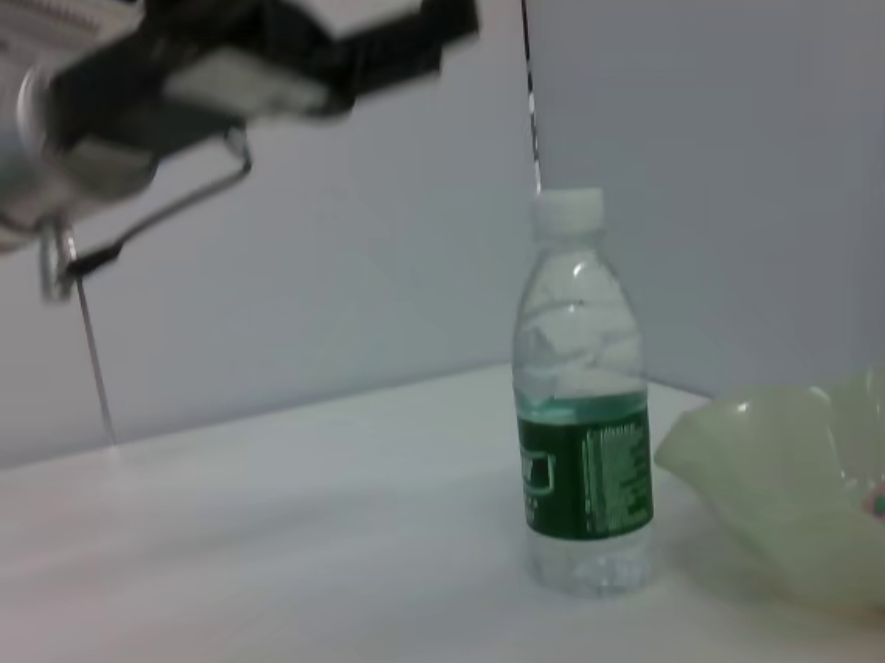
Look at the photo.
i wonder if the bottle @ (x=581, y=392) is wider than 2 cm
Yep.
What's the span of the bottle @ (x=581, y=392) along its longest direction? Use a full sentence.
The estimate for the length of the bottle @ (x=581, y=392) is 17.9 cm.
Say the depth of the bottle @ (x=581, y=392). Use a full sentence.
Seen from the camera, the bottle @ (x=581, y=392) lies at a depth of 39.9 cm.
